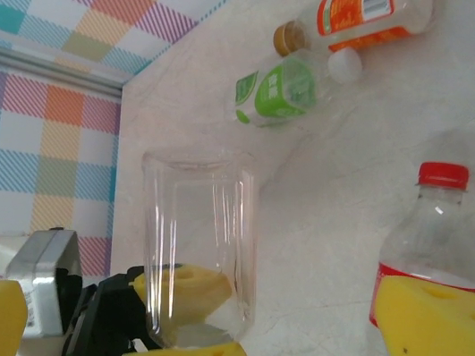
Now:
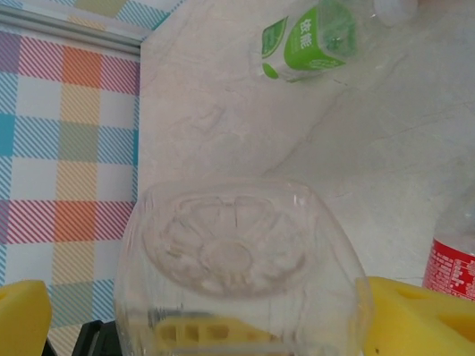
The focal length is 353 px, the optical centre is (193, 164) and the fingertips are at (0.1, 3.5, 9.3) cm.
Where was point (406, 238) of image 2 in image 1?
[359, 265]
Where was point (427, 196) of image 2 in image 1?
[375, 227]
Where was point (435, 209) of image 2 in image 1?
[381, 239]
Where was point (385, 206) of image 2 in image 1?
[342, 237]
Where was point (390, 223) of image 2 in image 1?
[346, 252]
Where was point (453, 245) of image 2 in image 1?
[392, 265]
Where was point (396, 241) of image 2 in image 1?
[351, 269]
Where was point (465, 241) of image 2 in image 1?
[401, 261]
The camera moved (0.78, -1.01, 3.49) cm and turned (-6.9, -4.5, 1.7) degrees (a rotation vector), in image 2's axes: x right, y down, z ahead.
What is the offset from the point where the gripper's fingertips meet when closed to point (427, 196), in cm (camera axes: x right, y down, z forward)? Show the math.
Same point in image 1: (375, 227)
Lens distortion: small
Without the rotation = (375, 227) rotated by (6.9, 4.5, -1.7) degrees = (410, 180)
Parallax in x = 410 - 427 = -17 px
Pixels from centre = 410 - 193 = 217 px
Depth = (focal length * move right - pixels from centre * move ahead) / parallax = (353 * 0.78 - 217 * 3.49) / (-17) = (275.34 - 757.33) / (-17) = -481.99 / (-17) = 28.4 cm
Right of the camera: about 19.1 cm
Down from the camera: about 2.6 cm
Offset = (right, down, depth) - fingertips = (19.1, 2.6, 28.4) - (0.1, 3.5, 9.3) = (19.0, -0.9, 19.1) cm
Between the fingers? no
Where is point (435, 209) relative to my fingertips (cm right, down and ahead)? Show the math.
Same point in image 1: (381, 239)
Lens distortion: small
Without the rotation = (381, 239) rotated by (6.9, 4.5, -1.7) degrees = (416, 192)
Parallax in x = 416 - 435 = -19 px
Pixels from centre = 416 - 193 = 223 px
Depth = (focal length * move right - pixels from centre * move ahead) / parallax = (353 * 0.78 - 223 * 3.49) / (-19) = (275.34 - 778.27) / (-19) = -502.93 / (-19) = 26.5 cm
Right of the camera: about 18.4 cm
Down from the camera: about 3.5 cm
Offset = (right, down, depth) - fingertips = (18.4, 3.5, 26.5) - (0.1, 3.5, 9.3) = (18.3, 0.0, 17.2) cm
Between the fingers? no
